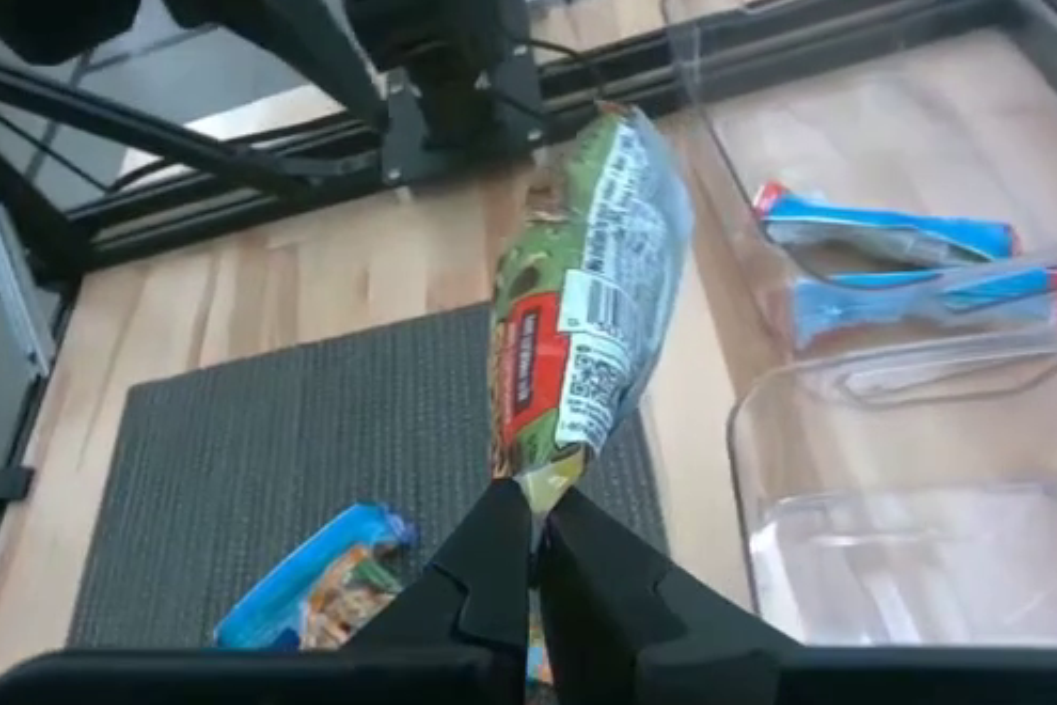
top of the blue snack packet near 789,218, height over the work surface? 2.6 centimeters
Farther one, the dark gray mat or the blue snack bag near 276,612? the dark gray mat
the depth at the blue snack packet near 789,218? 40.3 centimeters
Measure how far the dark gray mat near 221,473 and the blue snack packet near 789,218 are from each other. 38.1 centimeters
